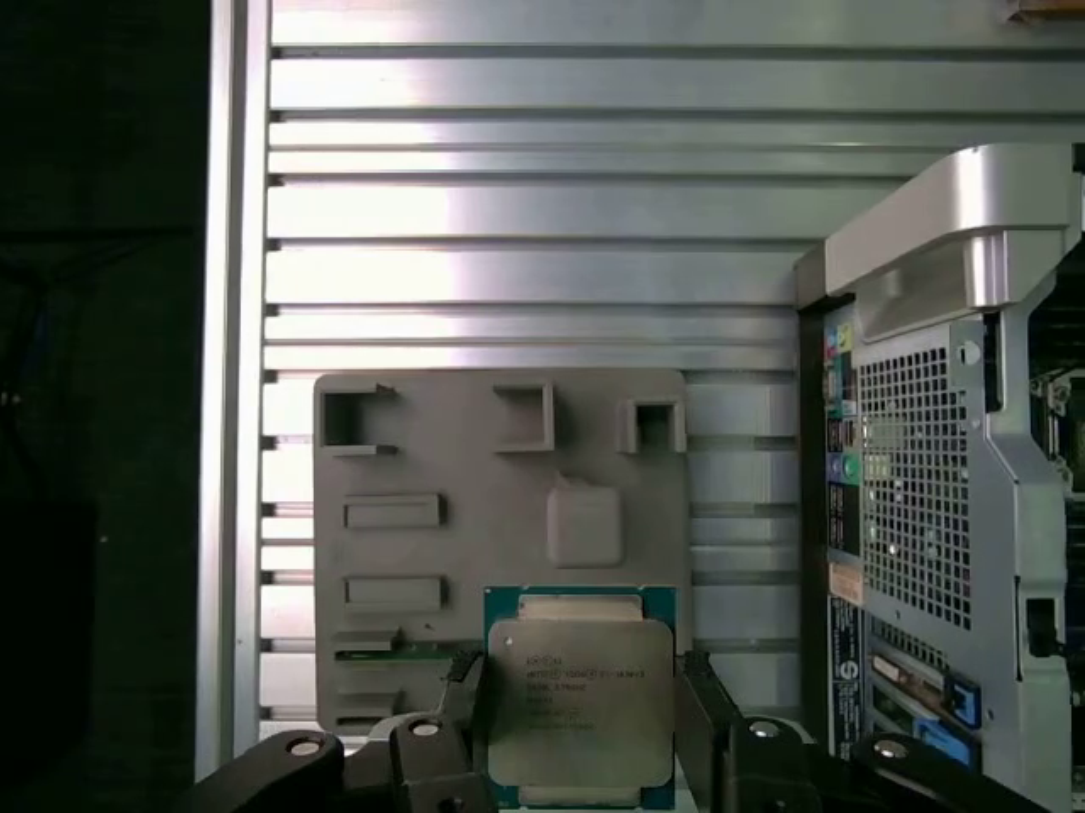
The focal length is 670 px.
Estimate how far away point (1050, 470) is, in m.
0.230
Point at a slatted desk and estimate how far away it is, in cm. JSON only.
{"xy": [509, 219], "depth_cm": 40.3}
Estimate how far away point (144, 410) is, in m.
1.225
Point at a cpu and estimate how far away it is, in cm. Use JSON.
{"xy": [580, 696], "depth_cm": 15.2}
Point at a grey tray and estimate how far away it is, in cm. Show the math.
Location: (422, 508)
Opposite edges: (316, 554), (688, 547)
Apparent size = sqrt((688 - 316)**2 + (554 - 547)**2) = 372 px
Physical size ~ 21.5 cm
Depth = focal length * physical size / apparent size = 670 * 21.5 / 372 = 38.7 cm
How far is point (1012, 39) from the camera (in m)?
0.407
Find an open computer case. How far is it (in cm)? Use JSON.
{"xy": [951, 508], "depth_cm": 26.2}
